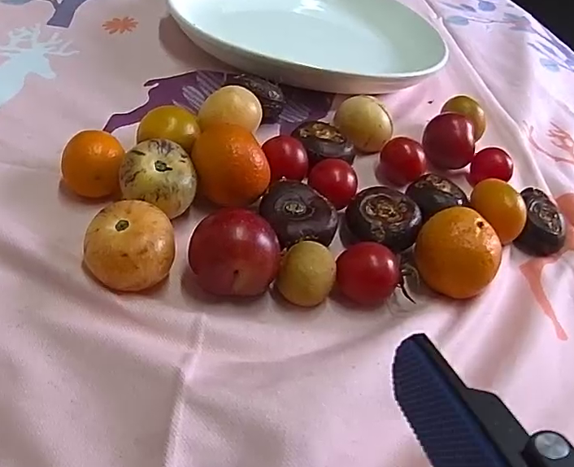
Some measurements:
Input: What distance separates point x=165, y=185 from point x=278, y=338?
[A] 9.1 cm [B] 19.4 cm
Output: A
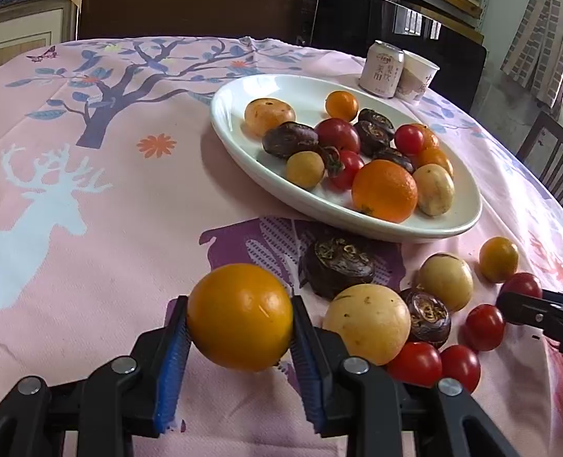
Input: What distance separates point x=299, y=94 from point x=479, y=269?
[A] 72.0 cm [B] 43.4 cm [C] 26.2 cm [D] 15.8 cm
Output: C
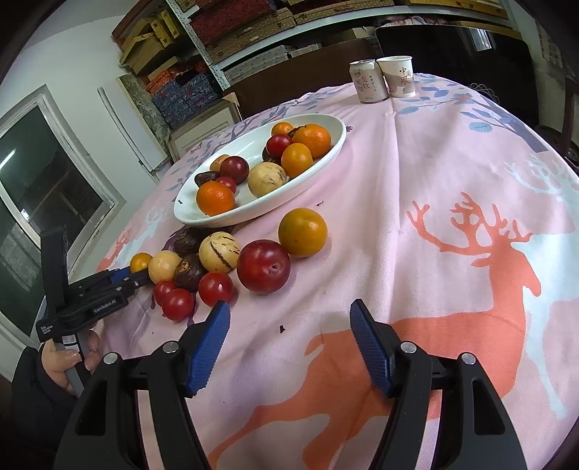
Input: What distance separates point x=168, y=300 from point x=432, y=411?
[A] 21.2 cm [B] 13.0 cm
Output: A
